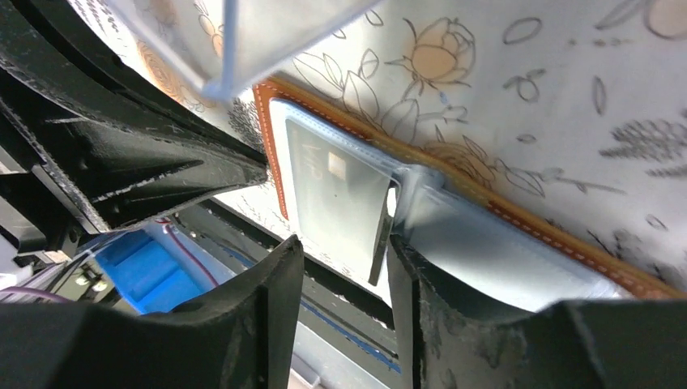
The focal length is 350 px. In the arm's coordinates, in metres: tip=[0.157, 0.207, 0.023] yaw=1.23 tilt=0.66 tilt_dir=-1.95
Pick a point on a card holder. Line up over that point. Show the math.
Card holder: pixel (578, 257)
Spot straight below the gripper: (360, 225)
Gap right in the picture ≈ 0.074 m
Gap up in the picture ≈ 0.037 m, after correcting for the viewing angle (in raw pixels, the point is below the landing spot)
Picture right, in the arm's axes = (cos(yaw), sin(yaw)) = (cos(1.23), sin(1.23)) = (0.334, 0.942)
Picture up, in the arm's axes = (-sin(yaw), cos(yaw)) = (-0.942, 0.334)
Move = gap right · picture right + gap up · picture up = 0.074 · (0.334, 0.942) + 0.037 · (-0.942, 0.334) = (-0.010, 0.082) m
Goal = tip + move = (0.157, 0.207) + (-0.010, 0.082) = (0.147, 0.289) m
Length of the move = √((-0.010)² + 0.082²) = 0.083 m
Lined up before the move (within 0.02 m)? 0.083 ≥ 0.02, so no
